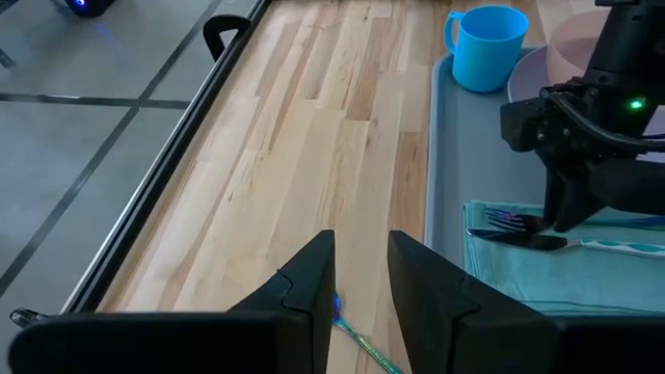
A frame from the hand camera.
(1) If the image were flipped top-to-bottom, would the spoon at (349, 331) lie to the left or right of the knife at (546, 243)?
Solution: Left.
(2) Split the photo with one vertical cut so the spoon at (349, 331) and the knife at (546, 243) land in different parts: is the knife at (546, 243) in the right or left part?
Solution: Right.
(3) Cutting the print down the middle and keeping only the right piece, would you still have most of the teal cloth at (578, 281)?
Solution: Yes.
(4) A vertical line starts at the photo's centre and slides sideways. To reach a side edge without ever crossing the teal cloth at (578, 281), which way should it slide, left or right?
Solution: Left.
